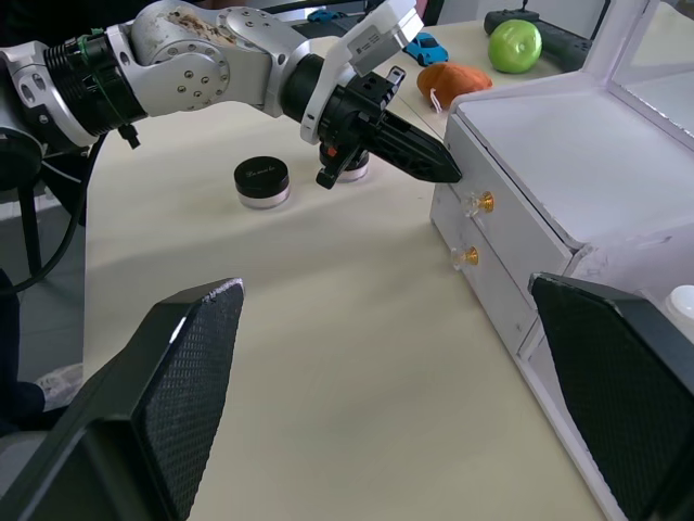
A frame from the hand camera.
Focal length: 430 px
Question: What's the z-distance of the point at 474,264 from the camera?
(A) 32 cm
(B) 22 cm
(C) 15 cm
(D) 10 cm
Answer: (A)

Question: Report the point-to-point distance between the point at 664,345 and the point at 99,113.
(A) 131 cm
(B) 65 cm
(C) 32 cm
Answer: (C)

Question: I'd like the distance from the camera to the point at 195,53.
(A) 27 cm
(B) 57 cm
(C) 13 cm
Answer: (A)

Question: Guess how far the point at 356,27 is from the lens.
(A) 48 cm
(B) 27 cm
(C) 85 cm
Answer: (B)

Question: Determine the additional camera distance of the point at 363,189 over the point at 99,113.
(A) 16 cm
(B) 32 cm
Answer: (A)

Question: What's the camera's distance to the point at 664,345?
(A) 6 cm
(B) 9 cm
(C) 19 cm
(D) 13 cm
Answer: (A)

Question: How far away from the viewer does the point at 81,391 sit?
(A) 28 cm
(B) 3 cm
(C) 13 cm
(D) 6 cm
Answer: (D)

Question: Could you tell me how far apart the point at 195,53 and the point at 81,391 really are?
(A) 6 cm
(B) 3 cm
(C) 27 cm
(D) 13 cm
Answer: (C)

